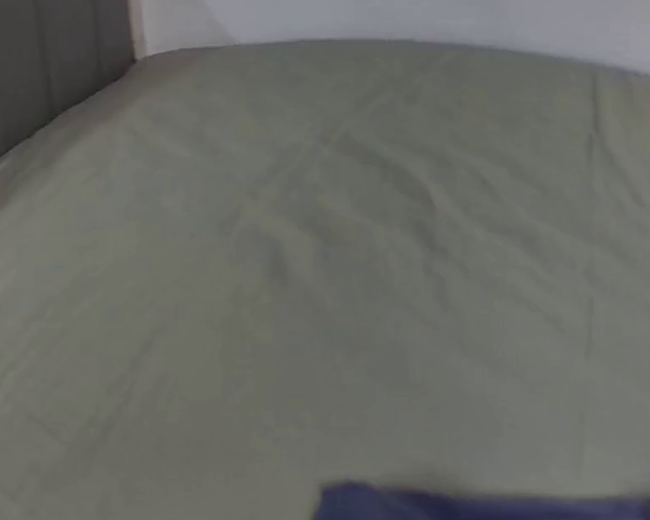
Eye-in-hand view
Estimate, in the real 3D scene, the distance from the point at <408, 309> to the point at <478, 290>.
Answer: 4.9 centimetres
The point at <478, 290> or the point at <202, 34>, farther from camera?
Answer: the point at <202, 34>
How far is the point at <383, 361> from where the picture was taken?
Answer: 26.0 centimetres
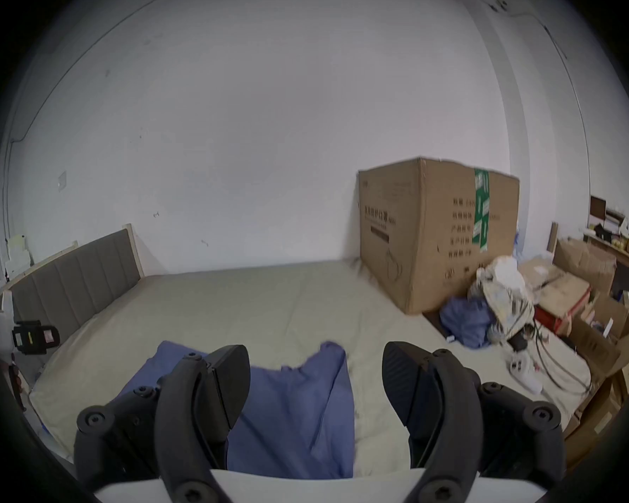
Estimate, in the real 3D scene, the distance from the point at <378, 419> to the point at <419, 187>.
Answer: 57.7 centimetres
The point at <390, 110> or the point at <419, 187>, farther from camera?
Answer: the point at <390, 110>
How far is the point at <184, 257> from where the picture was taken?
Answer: 111.5 centimetres
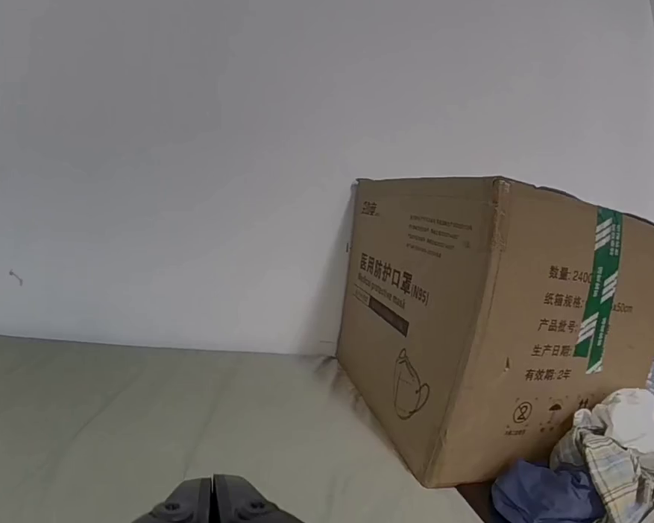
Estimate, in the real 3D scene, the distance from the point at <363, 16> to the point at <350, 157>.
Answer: 41.9 centimetres
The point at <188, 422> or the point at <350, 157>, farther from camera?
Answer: the point at <350, 157>
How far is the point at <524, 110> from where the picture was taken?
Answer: 127.7 centimetres
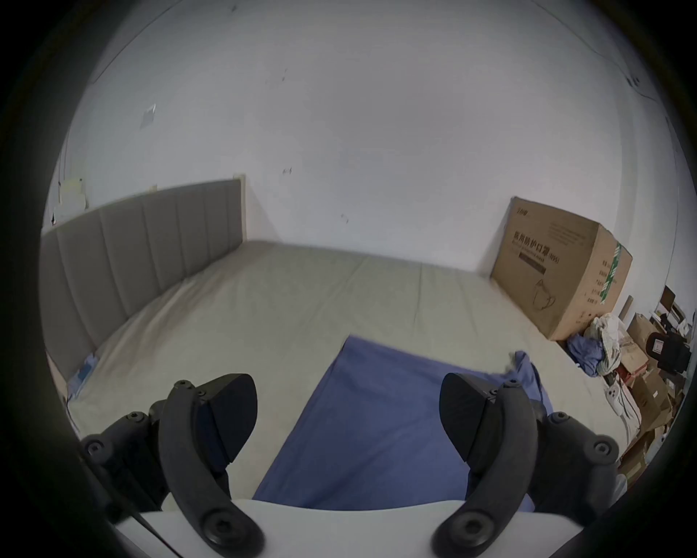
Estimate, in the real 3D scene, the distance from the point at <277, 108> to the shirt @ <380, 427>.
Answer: 134.9 centimetres
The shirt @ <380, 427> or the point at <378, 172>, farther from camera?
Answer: the point at <378, 172>
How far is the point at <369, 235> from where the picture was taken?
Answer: 108.6 centimetres
